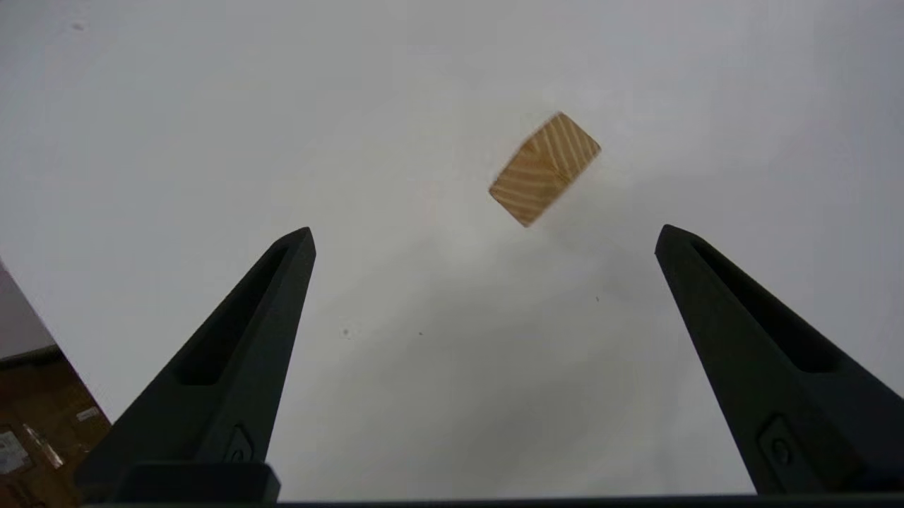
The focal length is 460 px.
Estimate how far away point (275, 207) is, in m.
0.227
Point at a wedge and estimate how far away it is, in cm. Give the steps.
Pixel: (545, 169)
Edge pixels: (505, 208), (581, 127)
Size in pixels = √((581 - 505)² + (208 - 127)²) = 111 px
Actual size ≈ 4.9 cm
Depth = focal length · actual size / size in pixels = 460 · 4.9 / 111 = 20.3 cm
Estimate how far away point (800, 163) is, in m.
0.195
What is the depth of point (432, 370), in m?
0.221
